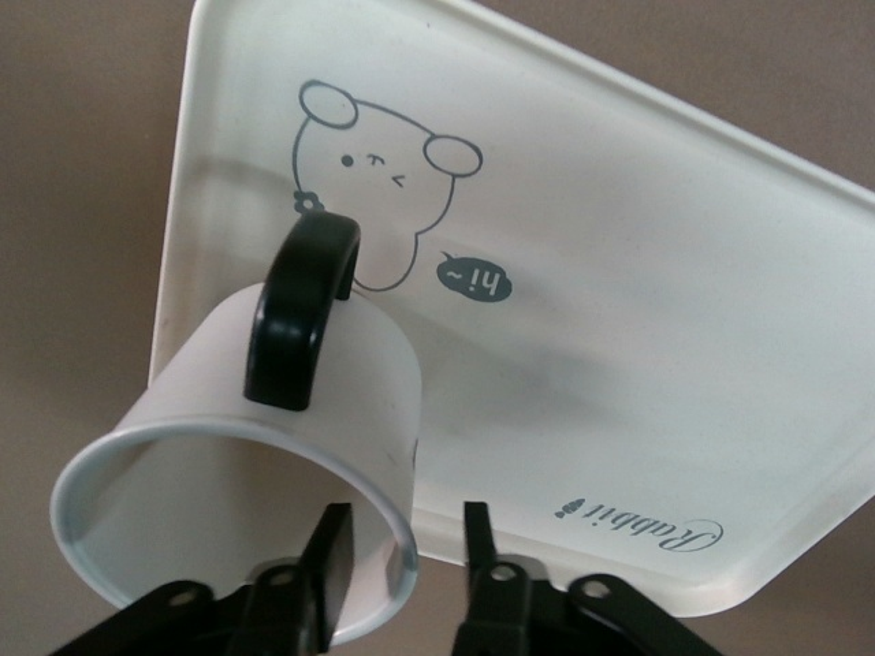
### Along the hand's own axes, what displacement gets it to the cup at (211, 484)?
2.9 inches to the left / 0.2 inches up / 1.0 inches forward

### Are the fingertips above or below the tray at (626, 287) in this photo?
below

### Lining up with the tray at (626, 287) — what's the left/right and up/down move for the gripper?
3.1 inches to the right / 3.0 inches up

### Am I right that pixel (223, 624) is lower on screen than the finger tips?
yes

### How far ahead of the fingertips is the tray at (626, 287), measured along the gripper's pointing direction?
roughly 1.5 inches

